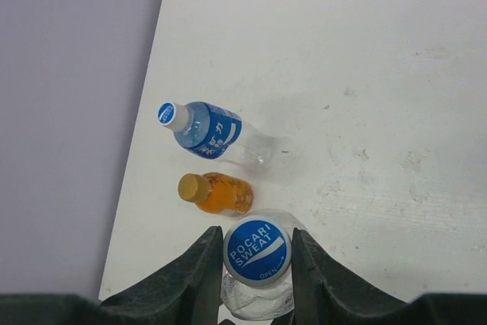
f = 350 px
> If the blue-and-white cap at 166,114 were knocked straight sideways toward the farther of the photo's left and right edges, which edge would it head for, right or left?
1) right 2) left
1
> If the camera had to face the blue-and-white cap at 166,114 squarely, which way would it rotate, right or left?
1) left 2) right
1
